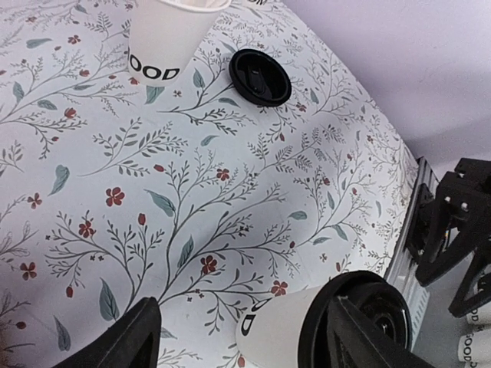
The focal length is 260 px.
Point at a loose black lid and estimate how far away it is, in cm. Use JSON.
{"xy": [259, 77], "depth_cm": 33.2}
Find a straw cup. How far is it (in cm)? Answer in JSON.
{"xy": [165, 42], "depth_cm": 19.8}
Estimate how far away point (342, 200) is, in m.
0.324
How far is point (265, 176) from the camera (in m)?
0.278
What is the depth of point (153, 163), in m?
0.223
